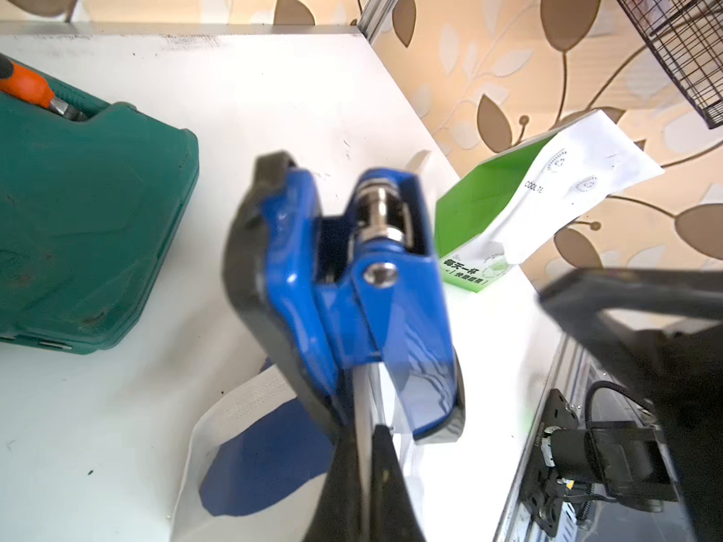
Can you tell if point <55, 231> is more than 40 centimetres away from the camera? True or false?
False.

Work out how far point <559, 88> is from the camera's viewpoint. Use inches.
Approximately 20.3 inches.

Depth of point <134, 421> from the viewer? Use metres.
0.234 metres, roughly.

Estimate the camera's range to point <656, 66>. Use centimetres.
Close to 43.5 centimetres.

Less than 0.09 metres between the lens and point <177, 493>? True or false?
False.

